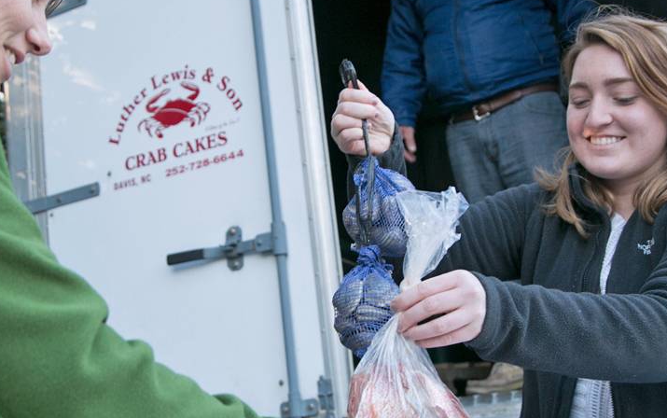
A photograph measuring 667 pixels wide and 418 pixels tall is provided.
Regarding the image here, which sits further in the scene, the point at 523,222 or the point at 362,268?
the point at 523,222

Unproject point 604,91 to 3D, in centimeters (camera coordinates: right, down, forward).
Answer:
(54, -23, 200)

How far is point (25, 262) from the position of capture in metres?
1.03

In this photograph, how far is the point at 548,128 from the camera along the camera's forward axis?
401 cm

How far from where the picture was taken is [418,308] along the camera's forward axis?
1444 mm

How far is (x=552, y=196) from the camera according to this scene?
2097 millimetres

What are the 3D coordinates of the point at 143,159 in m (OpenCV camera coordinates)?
(-0.72, -0.19, 3.80)

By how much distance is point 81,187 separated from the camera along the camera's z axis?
12.9 feet

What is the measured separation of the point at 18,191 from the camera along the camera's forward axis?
4.04m

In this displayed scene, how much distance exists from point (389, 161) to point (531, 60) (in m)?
2.37

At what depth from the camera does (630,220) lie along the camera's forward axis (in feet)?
6.35

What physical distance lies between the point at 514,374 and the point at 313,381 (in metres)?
0.94

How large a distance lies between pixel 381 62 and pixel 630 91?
3.47 m

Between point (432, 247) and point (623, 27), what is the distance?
72 centimetres

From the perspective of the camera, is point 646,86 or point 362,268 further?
point 646,86

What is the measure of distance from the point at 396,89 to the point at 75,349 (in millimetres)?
3438

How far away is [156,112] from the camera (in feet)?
12.5

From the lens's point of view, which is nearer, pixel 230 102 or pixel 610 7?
pixel 610 7

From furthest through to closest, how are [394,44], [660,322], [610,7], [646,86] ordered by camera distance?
1. [394,44]
2. [610,7]
3. [646,86]
4. [660,322]

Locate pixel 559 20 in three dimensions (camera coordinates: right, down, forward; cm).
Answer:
(96, -80, 427)

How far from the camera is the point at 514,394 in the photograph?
10.3 ft

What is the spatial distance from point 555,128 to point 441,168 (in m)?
1.01

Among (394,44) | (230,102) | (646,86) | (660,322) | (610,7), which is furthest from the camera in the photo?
(394,44)
